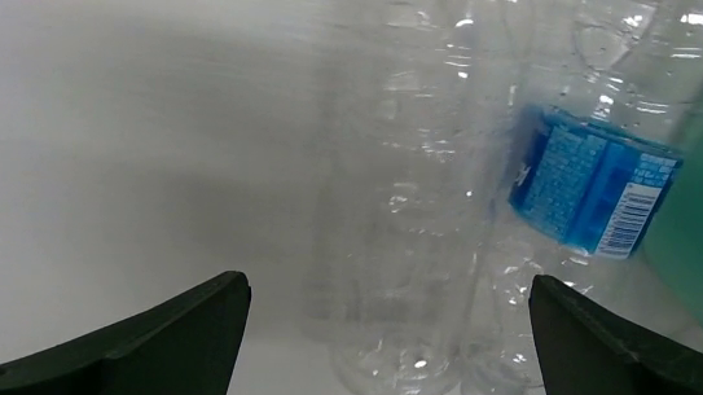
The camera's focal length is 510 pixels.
- Does aligning the hand with the blue-labelled bottle near 588,178 involve moving right?
- yes
- How far should I advance the hand so its fingertips are level with the blue-labelled bottle near 588,178? Answer in a sentence.
- I'd say 2.2 inches.
